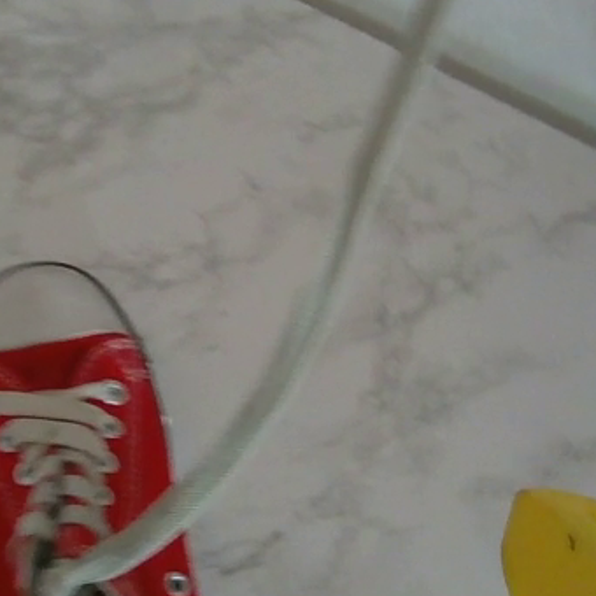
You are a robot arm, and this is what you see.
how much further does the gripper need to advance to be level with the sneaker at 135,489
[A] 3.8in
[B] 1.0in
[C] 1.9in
[A] 3.8in
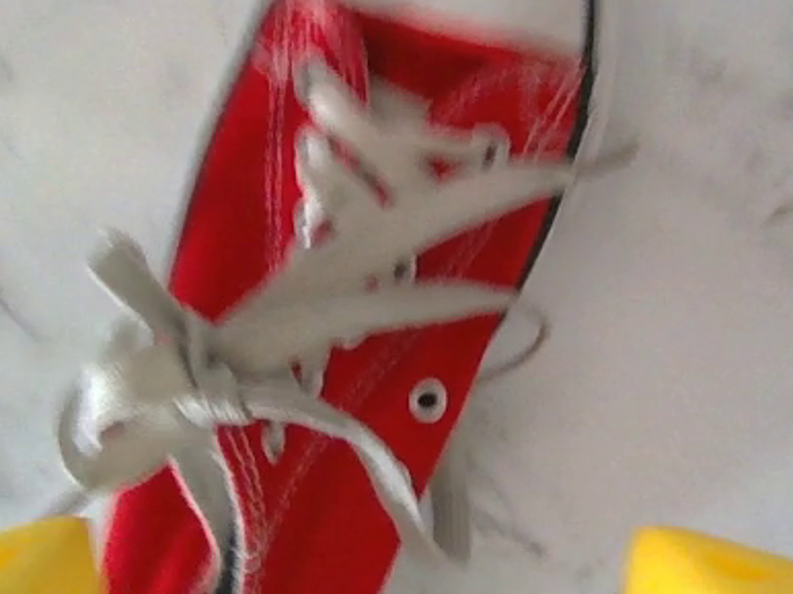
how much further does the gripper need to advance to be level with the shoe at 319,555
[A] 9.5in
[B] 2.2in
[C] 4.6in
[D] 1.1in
[B] 2.2in
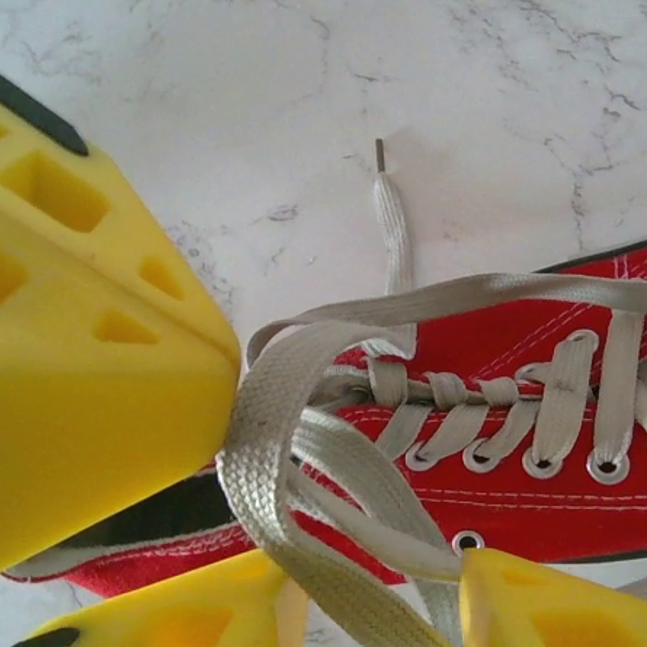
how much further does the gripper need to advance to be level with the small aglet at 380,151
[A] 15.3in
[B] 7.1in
[B] 7.1in
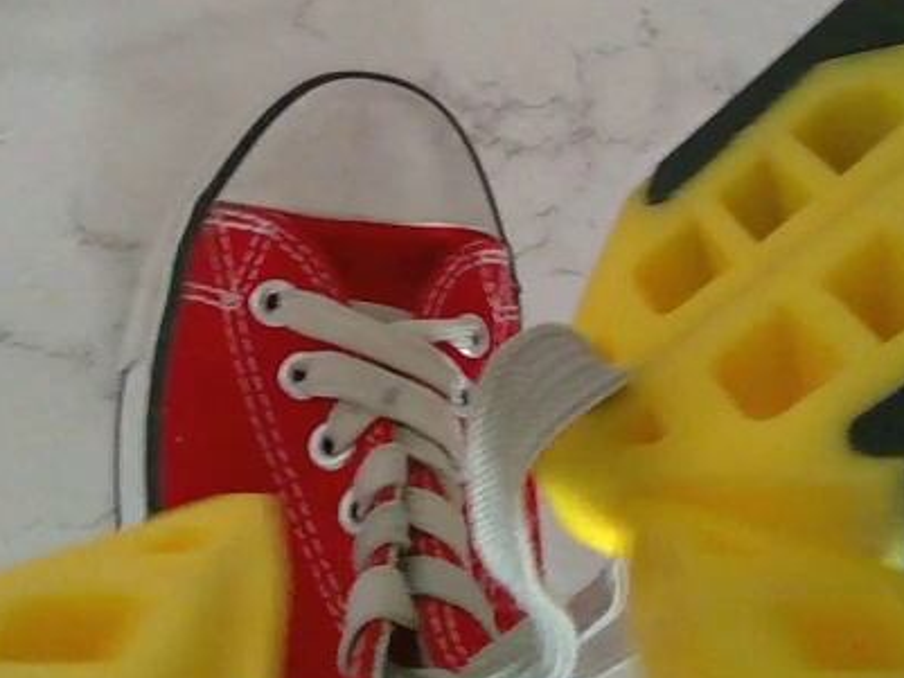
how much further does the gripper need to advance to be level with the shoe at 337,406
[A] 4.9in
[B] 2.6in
[B] 2.6in
